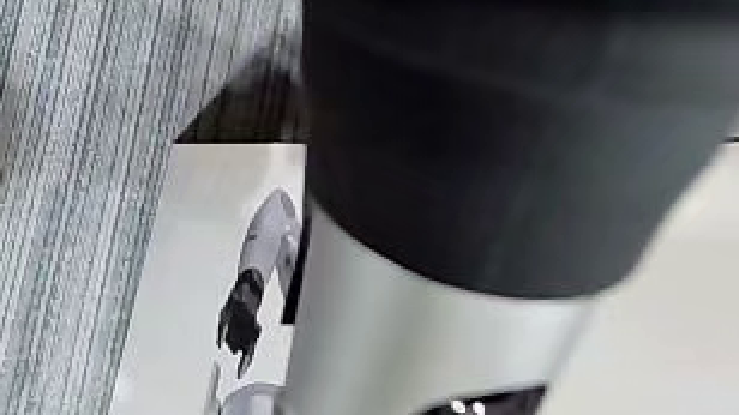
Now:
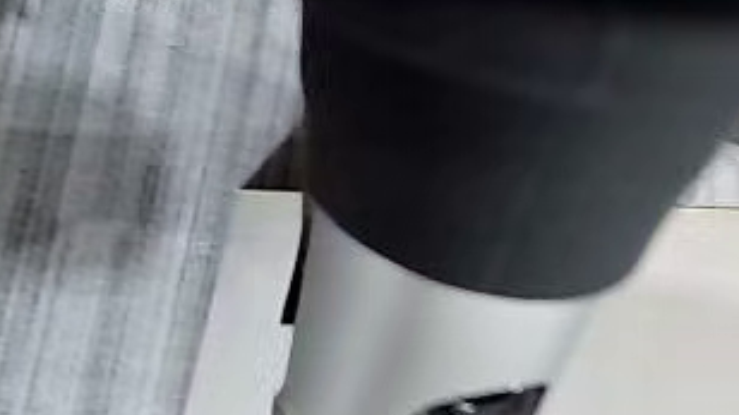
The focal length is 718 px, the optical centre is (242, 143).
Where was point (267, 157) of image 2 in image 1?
[202, 110]
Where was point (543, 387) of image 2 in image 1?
on the gripper
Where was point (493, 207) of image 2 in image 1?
on the gripper
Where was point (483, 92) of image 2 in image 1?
on the gripper
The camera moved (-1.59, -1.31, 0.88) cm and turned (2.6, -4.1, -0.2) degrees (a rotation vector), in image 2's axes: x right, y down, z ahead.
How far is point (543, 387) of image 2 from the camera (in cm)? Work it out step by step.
Match in image 1: it moves with the camera, so can't triangulate
Depth ≈ 9.6 cm
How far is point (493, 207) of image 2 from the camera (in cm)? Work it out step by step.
Match in image 1: it moves with the camera, so can't triangulate
Depth ≈ 7.0 cm
